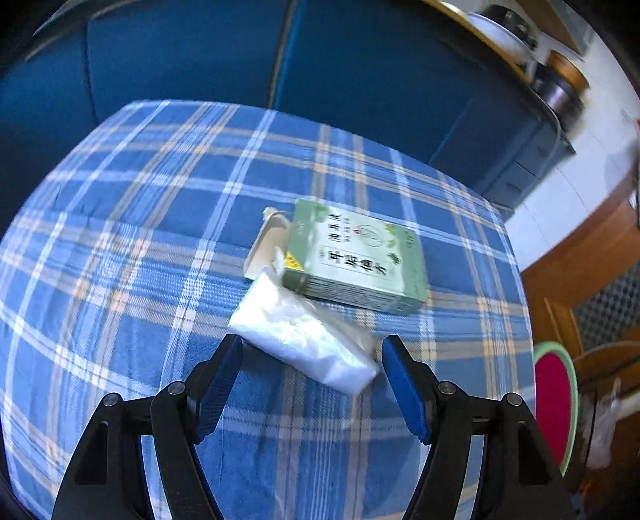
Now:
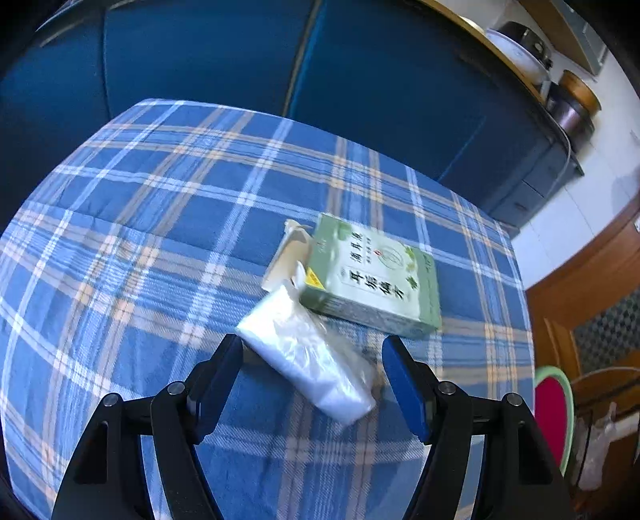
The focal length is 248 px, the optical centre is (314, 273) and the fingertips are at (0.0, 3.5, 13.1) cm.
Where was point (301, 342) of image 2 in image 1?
[294, 324]
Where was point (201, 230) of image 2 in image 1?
[190, 220]
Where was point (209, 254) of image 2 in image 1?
[198, 241]
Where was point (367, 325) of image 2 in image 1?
[353, 304]
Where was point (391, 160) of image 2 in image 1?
[375, 143]
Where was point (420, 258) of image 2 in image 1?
[401, 234]
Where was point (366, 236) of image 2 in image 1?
[344, 216]
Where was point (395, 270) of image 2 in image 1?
[376, 247]
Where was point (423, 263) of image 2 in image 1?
[404, 238]
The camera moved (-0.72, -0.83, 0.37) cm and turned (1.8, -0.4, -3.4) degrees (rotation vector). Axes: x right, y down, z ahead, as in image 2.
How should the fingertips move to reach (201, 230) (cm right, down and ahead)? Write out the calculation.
Match in image 1: (190, 220)
Lens distortion: too large to triangulate
Estimated depth ~ 15.0 cm
Right of the camera ~ -7.5 cm
Down from the camera ~ -2.8 cm
From the fingertips = (right, down, depth) - fingertips = (-7.5, -2.8, 15.0) - (0.0, 3.5, 13.1) = (-7.5, -6.3, 1.9) cm
Would closing now pinch that exact spot? no
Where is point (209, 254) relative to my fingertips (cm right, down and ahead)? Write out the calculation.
Match in image 1: (198, 241)
Lens distortion: too large to triangulate
Estimated depth ~ 14.4 cm
Right of the camera ~ -6.6 cm
Down from the camera ~ -1.2 cm
From the fingertips = (right, down, depth) - fingertips = (-6.6, -1.2, 14.4) - (0.0, 3.5, 13.1) = (-6.6, -4.7, 1.3) cm
Would closing now pinch that exact spot? no
